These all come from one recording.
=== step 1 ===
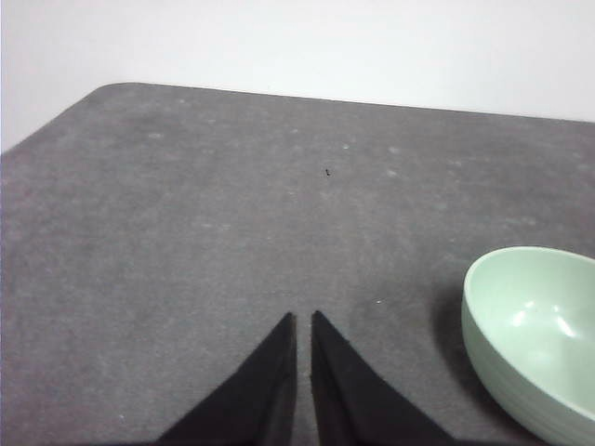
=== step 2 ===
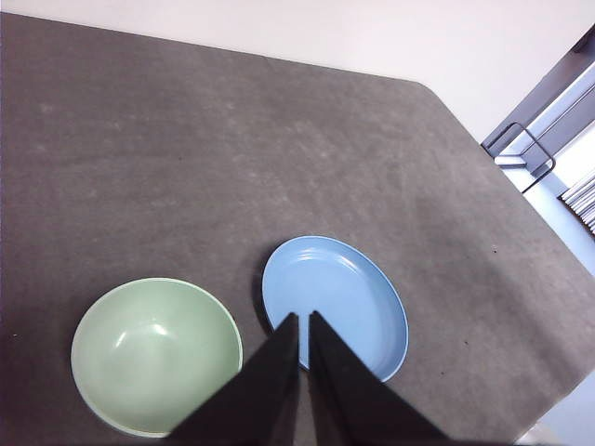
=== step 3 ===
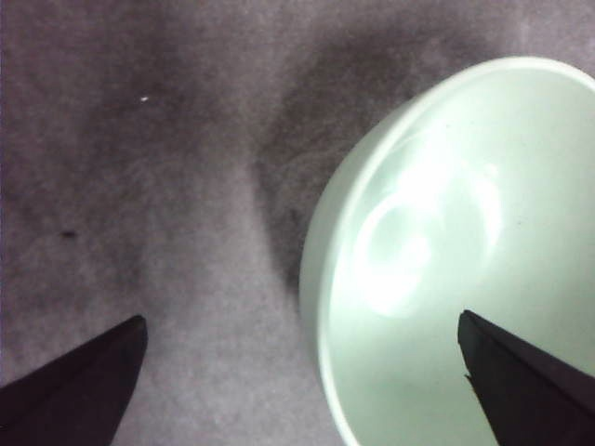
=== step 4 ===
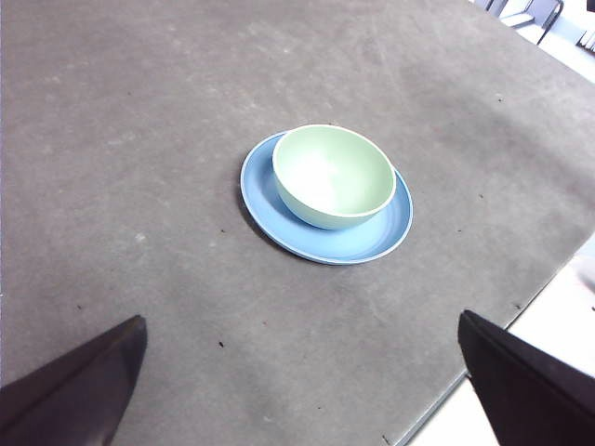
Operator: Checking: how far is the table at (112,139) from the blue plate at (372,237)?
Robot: about 32 cm
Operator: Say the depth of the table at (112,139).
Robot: about 49 cm
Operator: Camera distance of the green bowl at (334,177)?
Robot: about 52 cm
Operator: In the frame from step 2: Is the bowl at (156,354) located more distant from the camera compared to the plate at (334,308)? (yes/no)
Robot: no
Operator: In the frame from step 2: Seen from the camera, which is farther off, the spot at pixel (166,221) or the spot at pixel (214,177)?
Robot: the spot at pixel (214,177)
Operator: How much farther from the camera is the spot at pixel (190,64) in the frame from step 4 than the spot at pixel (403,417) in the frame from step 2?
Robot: 53 cm
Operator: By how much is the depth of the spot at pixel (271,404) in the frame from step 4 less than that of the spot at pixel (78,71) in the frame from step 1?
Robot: 33 cm
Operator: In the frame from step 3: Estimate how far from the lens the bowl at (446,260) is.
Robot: about 18 cm
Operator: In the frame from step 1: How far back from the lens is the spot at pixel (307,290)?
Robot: about 31 cm
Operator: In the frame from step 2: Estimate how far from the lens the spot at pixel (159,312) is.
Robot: about 40 cm
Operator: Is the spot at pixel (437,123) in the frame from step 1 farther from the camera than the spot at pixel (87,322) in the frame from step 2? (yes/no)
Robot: yes
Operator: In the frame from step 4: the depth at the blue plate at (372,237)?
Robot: about 47 cm
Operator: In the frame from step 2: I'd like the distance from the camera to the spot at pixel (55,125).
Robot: about 51 cm
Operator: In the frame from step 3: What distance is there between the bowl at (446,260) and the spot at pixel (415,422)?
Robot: about 6 cm
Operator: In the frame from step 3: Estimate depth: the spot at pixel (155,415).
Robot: about 15 cm
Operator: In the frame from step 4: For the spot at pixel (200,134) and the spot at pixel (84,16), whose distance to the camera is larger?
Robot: the spot at pixel (84,16)
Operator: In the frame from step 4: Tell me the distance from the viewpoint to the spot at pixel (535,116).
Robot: about 72 cm
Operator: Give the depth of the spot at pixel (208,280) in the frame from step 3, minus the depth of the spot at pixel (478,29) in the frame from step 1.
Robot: -52 cm
